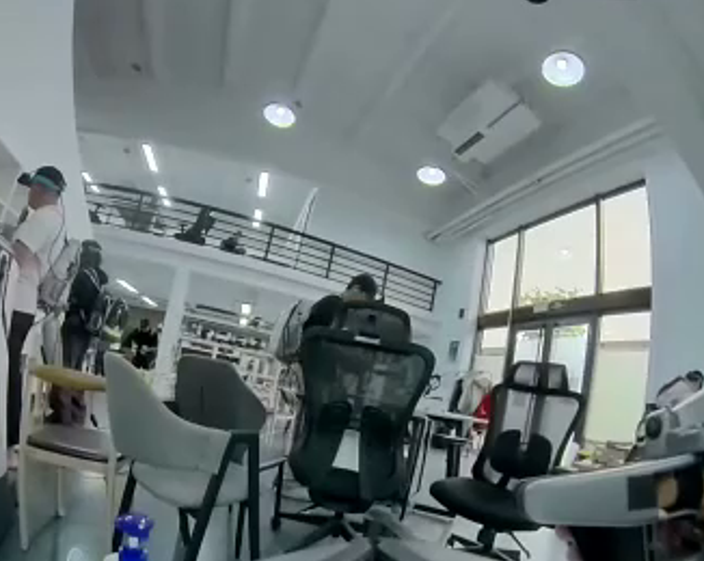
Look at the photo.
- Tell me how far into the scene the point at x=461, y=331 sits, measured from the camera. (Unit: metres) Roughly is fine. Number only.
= 5.8
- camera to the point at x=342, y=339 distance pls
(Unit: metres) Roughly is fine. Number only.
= 1.2
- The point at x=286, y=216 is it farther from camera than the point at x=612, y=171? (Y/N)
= Y
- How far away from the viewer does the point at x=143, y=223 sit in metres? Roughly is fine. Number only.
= 5.8
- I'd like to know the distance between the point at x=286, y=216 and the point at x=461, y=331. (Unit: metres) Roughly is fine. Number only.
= 4.1
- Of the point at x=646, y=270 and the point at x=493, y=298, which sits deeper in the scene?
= point at x=493, y=298
